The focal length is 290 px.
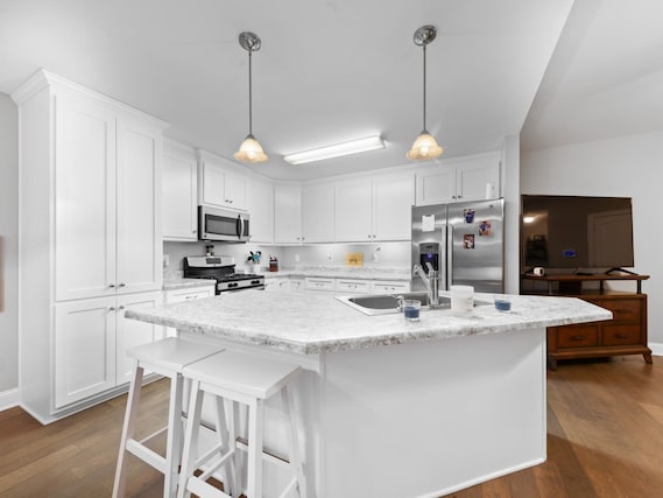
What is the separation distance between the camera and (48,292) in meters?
2.00

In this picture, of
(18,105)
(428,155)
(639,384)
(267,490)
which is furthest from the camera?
(639,384)

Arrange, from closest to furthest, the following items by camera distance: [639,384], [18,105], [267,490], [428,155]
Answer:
1. [267,490]
2. [428,155]
3. [18,105]
4. [639,384]

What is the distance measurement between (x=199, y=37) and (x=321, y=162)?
2325mm

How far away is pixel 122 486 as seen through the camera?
1.31 m

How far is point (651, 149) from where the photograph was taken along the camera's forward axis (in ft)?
11.3

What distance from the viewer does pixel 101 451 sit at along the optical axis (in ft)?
5.67

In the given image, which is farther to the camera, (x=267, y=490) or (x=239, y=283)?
(x=239, y=283)

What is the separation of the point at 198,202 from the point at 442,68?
2789mm

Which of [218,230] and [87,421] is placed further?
[218,230]

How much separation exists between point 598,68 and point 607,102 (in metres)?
0.79

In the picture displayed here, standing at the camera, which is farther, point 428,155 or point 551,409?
point 551,409

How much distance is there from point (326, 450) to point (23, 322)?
101 inches

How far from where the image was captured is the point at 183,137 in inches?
120

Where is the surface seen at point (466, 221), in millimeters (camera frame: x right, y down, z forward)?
(1517, -317, 3317)

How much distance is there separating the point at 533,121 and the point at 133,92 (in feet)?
12.4

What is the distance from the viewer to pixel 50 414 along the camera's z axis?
6.57ft

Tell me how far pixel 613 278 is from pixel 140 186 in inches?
184

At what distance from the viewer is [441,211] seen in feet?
11.5

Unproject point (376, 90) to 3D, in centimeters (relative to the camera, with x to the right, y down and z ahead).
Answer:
(34, -119, 220)

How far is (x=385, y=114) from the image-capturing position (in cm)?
259

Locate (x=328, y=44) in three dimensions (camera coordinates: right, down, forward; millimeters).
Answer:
(-24, -1201, 1718)

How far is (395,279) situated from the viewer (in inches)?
151
